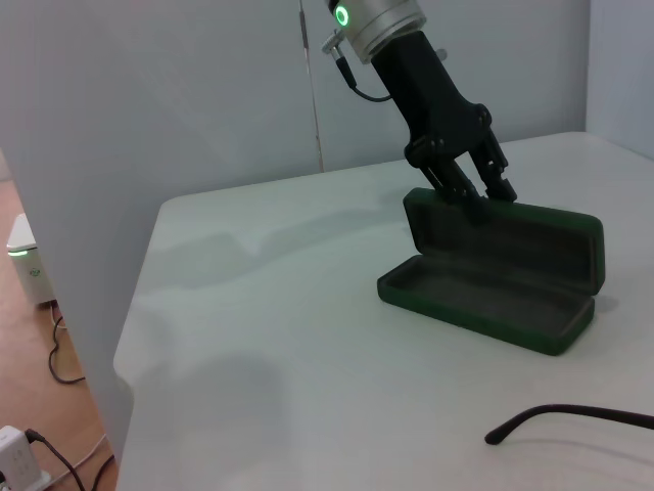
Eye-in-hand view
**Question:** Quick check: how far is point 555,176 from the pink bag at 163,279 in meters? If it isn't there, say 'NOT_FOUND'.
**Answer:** NOT_FOUND

**Question:** Tell me the distance from the viewpoint to the raised lid. Answer in meters. If it isn't there, say 'NOT_FOUND'.
**Answer:** 0.486 m.

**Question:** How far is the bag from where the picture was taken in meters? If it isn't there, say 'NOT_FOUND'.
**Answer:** NOT_FOUND

